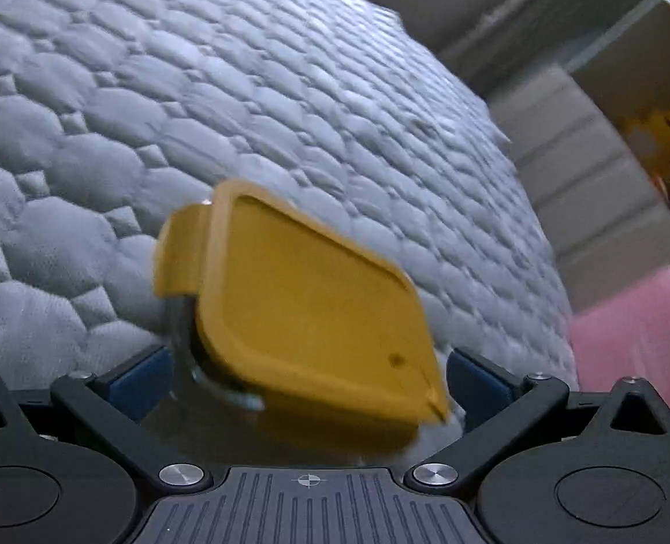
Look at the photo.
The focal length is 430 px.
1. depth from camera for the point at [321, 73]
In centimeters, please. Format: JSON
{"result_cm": 59.2}
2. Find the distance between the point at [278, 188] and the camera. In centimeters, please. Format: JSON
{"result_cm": 39.2}
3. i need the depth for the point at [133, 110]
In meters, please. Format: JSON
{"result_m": 0.316}
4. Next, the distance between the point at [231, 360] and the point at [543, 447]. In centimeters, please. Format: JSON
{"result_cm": 13.7}
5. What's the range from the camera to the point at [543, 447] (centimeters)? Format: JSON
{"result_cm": 6.7}
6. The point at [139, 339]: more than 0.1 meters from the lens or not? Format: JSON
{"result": true}
